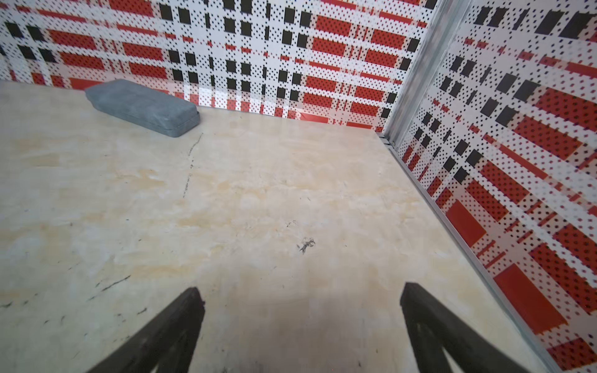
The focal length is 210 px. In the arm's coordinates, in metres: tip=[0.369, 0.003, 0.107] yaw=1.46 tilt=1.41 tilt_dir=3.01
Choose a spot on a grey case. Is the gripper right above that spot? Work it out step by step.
Grey case: at (142, 108)
Spot straight below the gripper: (280, 371)
Gap right in the image ~ -0.243 m
Gap up in the image ~ 0.273 m
Image right, in the arm's axes = (cos(yaw), sin(yaw)) = (cos(1.46), sin(1.46)) = (0.111, 0.994)
Image up, in the arm's axes = (-sin(yaw), cos(yaw)) = (-0.994, 0.111)
Move = gap right * image right + gap up * image up = -0.243 * (0.111, 0.994) + 0.273 * (-0.994, 0.111) = (-0.298, -0.211) m
Goal = tip + move = (0.369, 0.003) + (-0.298, -0.211) = (0.071, -0.208) m
Distance to move = sqrt((-0.298)**2 + (-0.211)**2) = 0.365 m
Lined up (within 0.02 m)? 0.365 >= 0.02, so no
